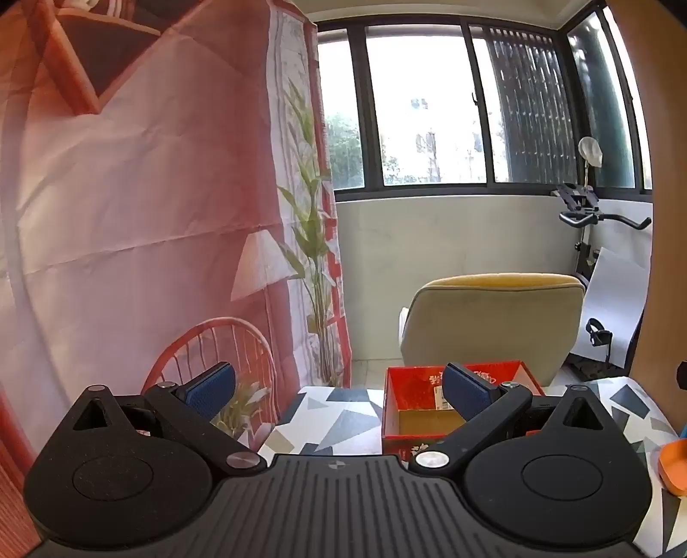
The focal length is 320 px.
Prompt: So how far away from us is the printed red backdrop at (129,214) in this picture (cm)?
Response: 35.5 cm.

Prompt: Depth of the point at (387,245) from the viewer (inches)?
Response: 74.3 in.

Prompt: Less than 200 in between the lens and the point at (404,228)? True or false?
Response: True.

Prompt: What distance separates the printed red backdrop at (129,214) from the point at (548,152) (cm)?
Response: 233.5 cm.

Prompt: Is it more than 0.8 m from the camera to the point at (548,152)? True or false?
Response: True.

